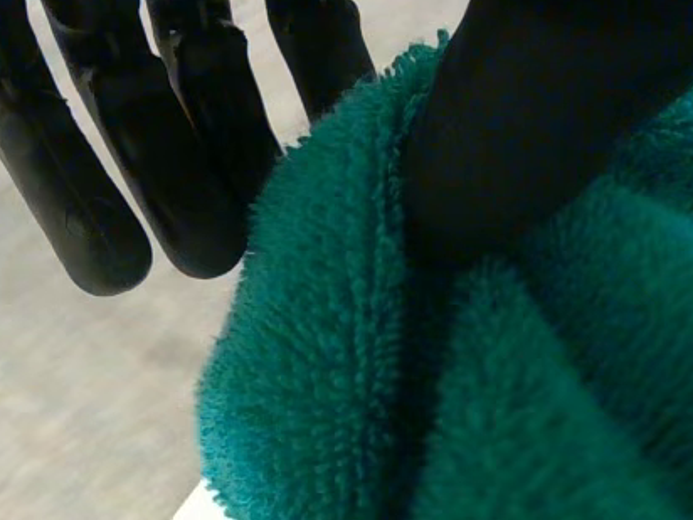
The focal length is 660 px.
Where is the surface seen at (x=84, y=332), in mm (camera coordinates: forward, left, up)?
(592, 243, -67)

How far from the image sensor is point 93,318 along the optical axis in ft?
1.958

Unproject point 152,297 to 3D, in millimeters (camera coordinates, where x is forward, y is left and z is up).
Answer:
(626, 189, -36)

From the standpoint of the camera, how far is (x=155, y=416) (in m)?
0.612

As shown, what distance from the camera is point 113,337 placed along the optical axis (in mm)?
604

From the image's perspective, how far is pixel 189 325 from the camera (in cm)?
64.0

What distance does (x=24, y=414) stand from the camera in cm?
55.7

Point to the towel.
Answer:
(552, 480)

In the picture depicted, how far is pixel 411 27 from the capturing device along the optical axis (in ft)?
2.694

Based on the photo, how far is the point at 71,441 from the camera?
57.3 centimetres

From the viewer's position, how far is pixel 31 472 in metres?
0.553
